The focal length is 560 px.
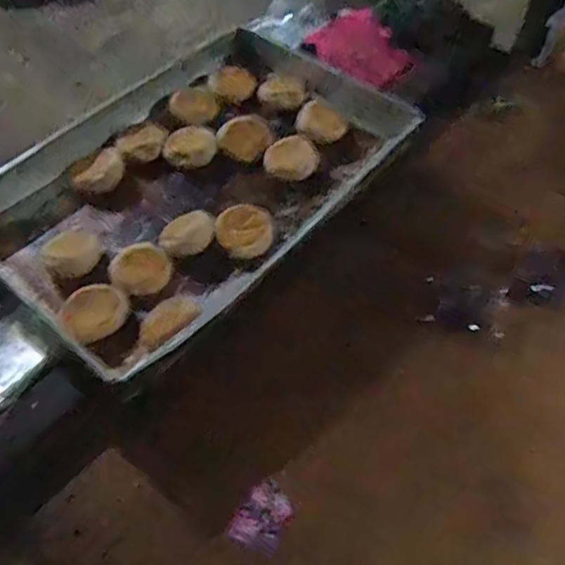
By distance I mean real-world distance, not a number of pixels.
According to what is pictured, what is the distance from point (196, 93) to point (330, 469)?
2.275 ft

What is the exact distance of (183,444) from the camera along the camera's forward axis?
26.38 inches

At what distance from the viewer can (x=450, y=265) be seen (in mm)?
831

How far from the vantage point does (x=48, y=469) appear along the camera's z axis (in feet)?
2.107

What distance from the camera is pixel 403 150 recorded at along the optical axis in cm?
89.8

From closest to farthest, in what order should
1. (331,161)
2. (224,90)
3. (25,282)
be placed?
(25,282) → (331,161) → (224,90)

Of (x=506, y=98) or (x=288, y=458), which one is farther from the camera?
(x=506, y=98)

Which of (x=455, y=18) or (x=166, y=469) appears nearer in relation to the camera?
(x=166, y=469)

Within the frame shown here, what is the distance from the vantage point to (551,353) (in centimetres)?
80.1

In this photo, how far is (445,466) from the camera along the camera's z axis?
2.347 ft

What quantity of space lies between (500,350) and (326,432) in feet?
0.932

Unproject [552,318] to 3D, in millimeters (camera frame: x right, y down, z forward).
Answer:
(383, 52, 816)

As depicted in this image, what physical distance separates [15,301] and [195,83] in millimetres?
517

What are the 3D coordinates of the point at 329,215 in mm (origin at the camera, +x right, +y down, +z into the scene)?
(64, -93, 786)

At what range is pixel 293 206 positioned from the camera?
0.868 m

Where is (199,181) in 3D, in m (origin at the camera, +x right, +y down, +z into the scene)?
(-0.133, -0.160, 0.892)

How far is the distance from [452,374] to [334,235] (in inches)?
10.01

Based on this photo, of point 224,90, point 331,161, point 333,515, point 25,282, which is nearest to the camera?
point 333,515

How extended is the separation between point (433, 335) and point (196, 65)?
639mm

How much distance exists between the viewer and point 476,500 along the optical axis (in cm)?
68.6

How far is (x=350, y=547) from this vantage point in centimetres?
63.7

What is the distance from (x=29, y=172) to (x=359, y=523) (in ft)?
2.218

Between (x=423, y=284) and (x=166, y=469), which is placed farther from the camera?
(x=423, y=284)
